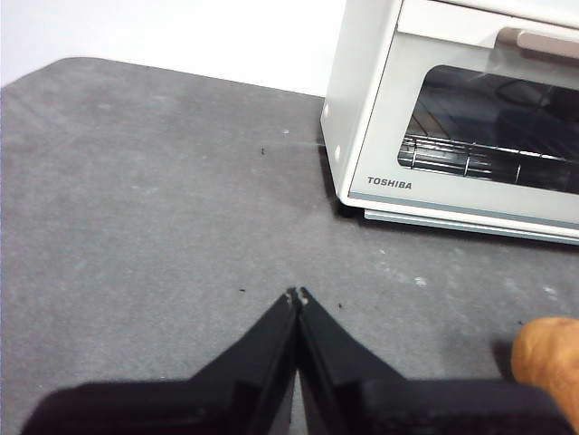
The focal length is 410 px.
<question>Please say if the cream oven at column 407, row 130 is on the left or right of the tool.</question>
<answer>right</answer>
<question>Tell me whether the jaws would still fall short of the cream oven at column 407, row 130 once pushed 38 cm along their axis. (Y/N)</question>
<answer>N</answer>
